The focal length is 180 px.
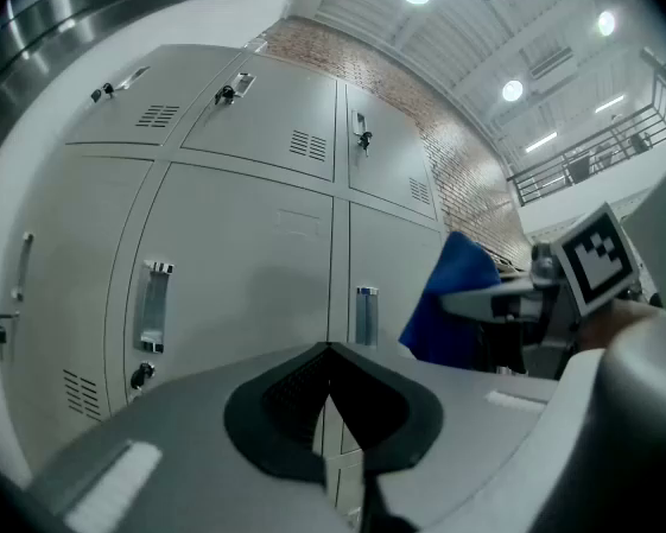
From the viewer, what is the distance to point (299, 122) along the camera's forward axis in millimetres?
294

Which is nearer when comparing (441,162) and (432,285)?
(432,285)

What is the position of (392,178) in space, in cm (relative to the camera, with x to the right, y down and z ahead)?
(13.6, -19.9, 37.0)

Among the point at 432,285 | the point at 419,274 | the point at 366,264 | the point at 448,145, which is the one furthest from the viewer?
the point at 448,145

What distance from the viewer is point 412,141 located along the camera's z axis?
46.4 centimetres

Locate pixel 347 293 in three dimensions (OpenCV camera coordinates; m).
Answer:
(0.021, 0.041, 0.264)

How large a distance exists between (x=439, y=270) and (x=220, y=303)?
0.256 metres

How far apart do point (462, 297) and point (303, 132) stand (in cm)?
37.0

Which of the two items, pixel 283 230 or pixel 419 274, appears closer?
pixel 283 230

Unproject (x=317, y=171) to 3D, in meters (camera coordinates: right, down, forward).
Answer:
(-0.026, -0.165, 0.286)

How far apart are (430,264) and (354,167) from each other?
258 mm

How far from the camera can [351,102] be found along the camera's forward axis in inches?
15.22

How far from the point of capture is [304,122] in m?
0.299

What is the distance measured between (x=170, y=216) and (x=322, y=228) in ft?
0.702

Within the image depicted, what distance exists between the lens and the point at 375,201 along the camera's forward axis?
32.9 cm

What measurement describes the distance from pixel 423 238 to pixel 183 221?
43.3cm

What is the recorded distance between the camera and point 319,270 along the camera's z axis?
254 mm

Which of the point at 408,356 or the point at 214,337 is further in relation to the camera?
the point at 408,356

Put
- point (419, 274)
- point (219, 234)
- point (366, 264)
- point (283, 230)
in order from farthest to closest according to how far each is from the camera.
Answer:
1. point (419, 274)
2. point (366, 264)
3. point (283, 230)
4. point (219, 234)

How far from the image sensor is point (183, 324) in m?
0.167

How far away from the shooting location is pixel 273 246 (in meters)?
0.232

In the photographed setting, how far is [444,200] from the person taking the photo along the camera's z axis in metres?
1.537

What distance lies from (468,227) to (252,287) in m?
2.160
